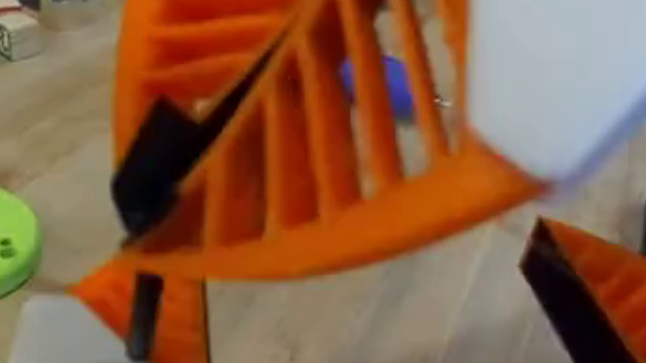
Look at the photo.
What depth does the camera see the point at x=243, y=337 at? 14.6 in
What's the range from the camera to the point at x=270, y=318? 15.2 in
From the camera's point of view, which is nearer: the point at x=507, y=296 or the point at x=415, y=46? the point at x=415, y=46
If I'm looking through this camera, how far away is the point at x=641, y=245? 20.9 in
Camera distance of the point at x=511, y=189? 3.7 in
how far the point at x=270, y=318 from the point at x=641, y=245 11.5 in
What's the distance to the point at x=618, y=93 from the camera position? 3.5 in
